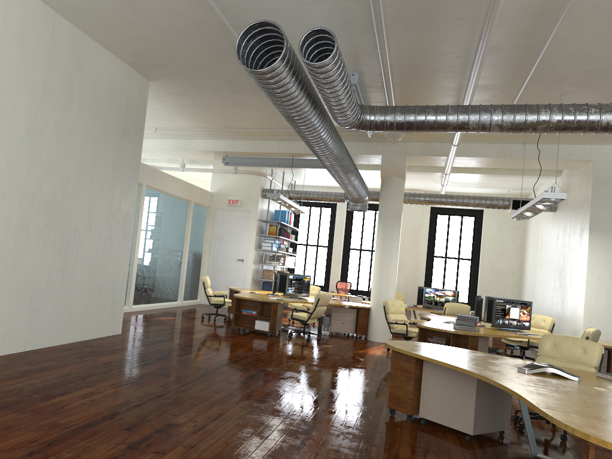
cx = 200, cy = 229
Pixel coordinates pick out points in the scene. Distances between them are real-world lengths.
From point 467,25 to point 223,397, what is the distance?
504 cm

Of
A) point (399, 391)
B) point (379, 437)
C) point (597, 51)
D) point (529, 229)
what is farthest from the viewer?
point (529, 229)

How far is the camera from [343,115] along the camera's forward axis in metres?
6.55

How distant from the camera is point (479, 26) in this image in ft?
20.0

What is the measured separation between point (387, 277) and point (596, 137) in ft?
15.3

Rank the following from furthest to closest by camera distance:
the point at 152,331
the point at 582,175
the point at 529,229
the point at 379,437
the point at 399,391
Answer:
the point at 529,229
the point at 582,175
the point at 152,331
the point at 399,391
the point at 379,437

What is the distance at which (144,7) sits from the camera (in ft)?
21.4

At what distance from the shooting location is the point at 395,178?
39.1 feet

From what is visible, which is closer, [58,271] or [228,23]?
[228,23]

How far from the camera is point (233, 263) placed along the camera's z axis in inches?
642

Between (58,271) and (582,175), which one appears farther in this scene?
(582,175)

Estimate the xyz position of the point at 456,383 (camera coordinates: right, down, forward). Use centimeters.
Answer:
(249, 150, 515)

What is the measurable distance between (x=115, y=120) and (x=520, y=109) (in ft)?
18.4

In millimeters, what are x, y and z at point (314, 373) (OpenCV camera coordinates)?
(1608, 2026, 7438)

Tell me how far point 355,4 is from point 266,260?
39.6ft

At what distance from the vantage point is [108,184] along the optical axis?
839 cm

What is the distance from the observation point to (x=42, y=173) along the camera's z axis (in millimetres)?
6923

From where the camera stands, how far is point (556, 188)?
13080 mm

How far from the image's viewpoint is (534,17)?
577 cm

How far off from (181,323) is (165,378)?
17.0 ft

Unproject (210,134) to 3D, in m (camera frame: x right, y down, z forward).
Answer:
(0.24, -2.31, 12.92)

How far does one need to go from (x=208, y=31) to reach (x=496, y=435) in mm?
5757

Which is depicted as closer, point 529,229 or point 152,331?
point 152,331
